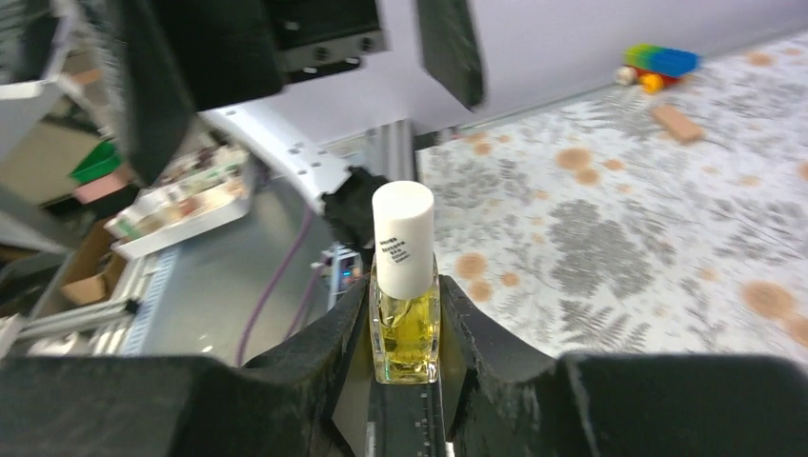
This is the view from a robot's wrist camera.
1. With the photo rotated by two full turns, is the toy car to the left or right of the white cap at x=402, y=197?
Right.
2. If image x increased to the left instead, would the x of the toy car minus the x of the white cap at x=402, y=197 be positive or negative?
Negative.
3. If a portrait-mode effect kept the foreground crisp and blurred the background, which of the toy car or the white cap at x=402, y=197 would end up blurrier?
The toy car.
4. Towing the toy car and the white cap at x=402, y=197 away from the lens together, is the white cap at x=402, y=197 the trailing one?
Yes.
